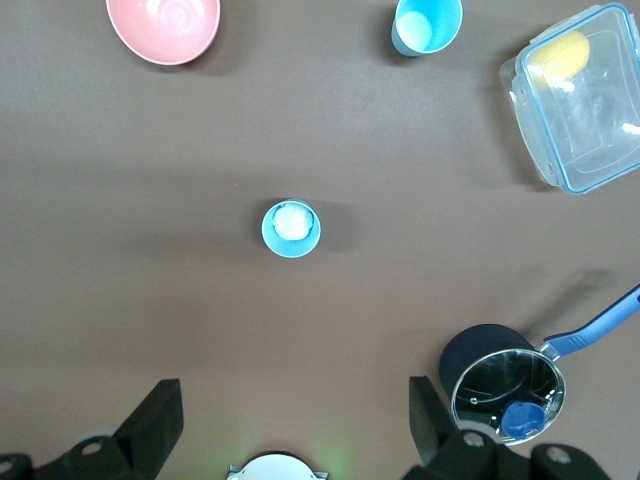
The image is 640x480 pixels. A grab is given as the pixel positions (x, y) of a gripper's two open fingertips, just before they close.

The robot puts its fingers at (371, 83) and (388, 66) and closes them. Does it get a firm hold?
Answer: No

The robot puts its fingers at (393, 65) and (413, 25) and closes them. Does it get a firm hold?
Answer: Yes

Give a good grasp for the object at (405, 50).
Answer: [[395, 54], [410, 36]]

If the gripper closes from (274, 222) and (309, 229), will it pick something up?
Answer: No

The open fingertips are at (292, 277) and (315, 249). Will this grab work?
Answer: No

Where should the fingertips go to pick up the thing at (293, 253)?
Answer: [[261, 217], [322, 234]]

